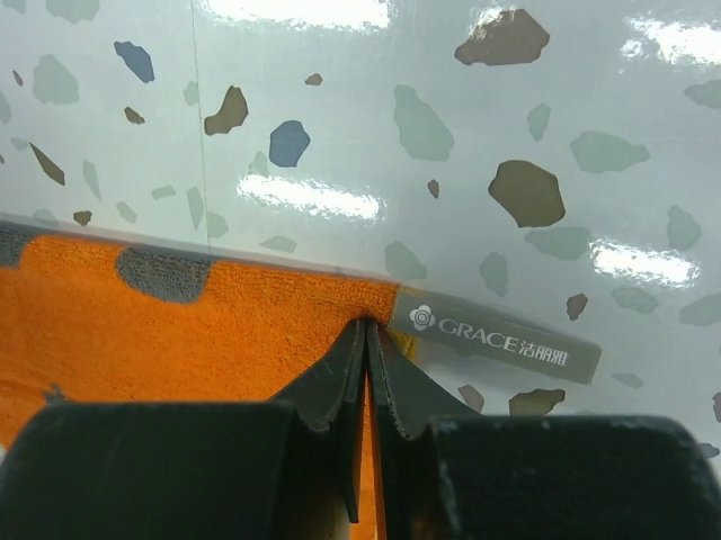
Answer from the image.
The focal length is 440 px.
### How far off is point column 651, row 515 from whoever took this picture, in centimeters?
2.9

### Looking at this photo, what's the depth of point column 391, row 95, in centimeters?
11.8

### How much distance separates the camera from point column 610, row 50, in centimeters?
9.9

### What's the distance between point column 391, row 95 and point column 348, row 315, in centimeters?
7.0

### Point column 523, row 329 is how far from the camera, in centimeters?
13.5

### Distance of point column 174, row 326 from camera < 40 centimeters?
Yes.

